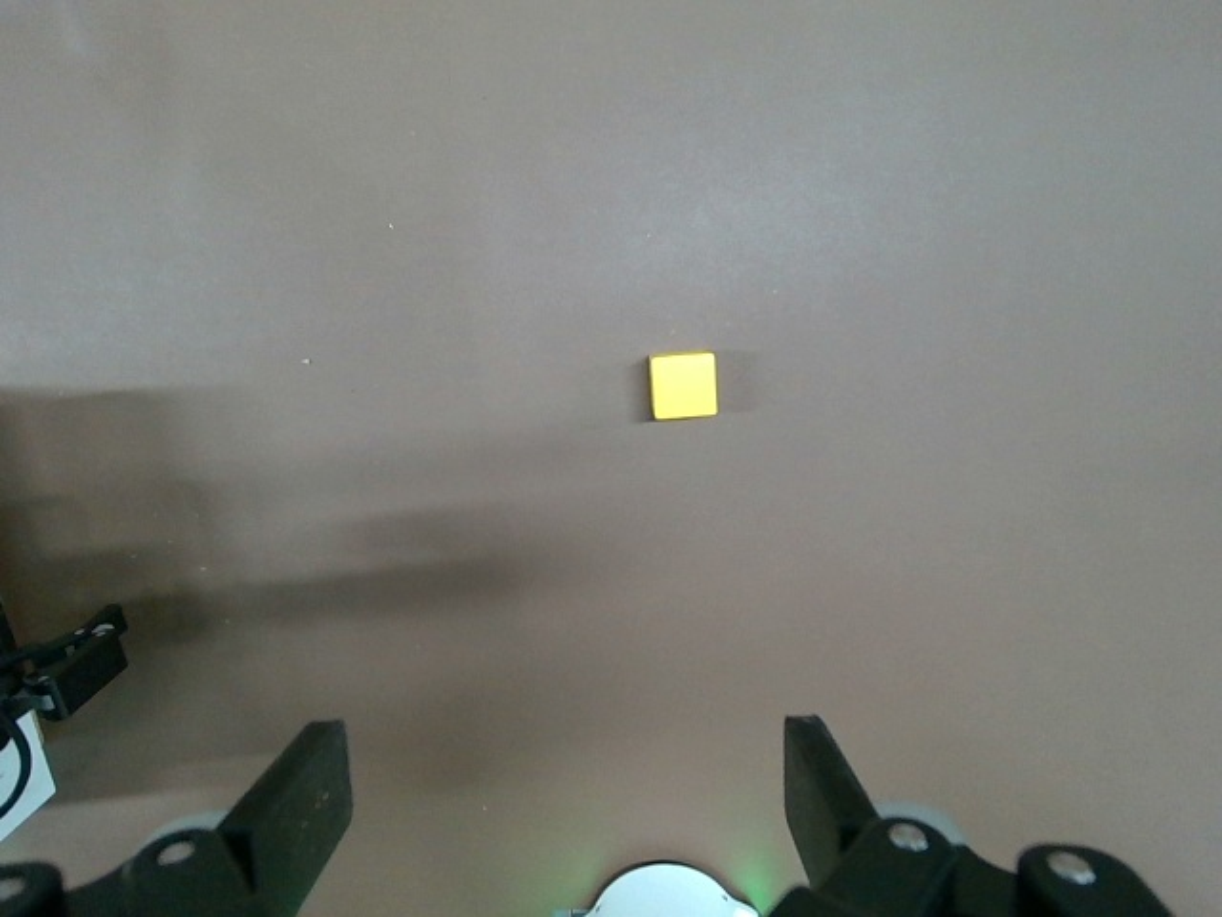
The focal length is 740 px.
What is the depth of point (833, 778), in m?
0.121
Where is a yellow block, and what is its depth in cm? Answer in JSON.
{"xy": [682, 383], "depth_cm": 59.7}
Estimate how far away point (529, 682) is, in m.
0.697
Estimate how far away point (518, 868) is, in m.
0.736
